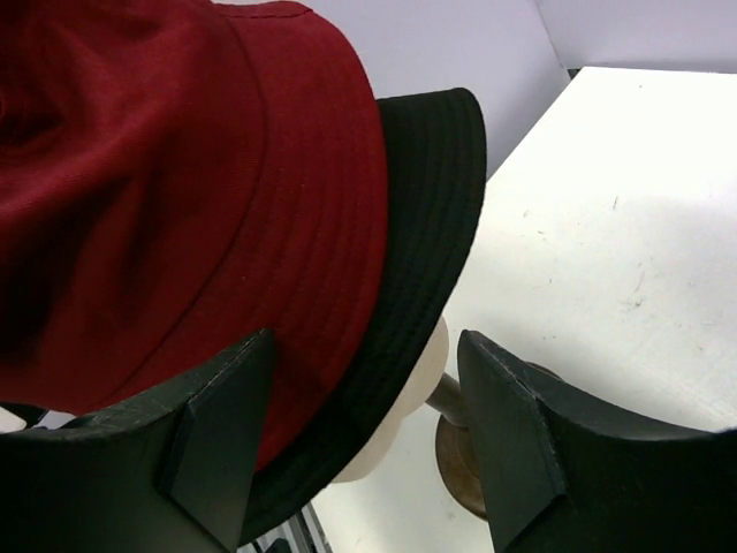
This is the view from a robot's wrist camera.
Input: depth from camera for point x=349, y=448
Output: 15.7 centimetres
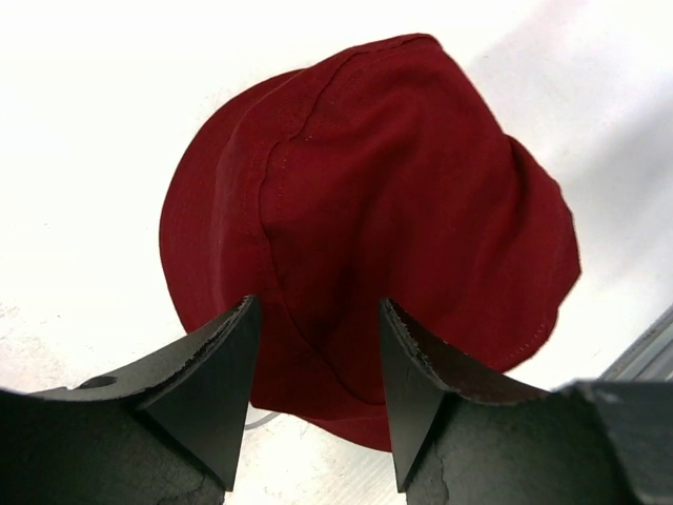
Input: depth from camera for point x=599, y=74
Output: 30.9 centimetres
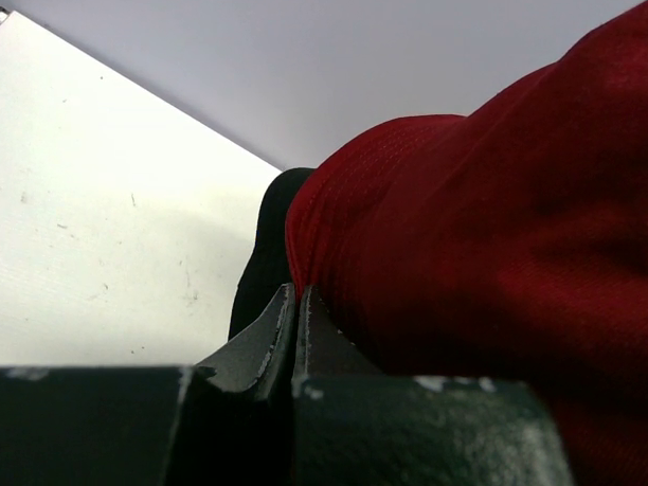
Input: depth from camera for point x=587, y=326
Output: 8.5 centimetres
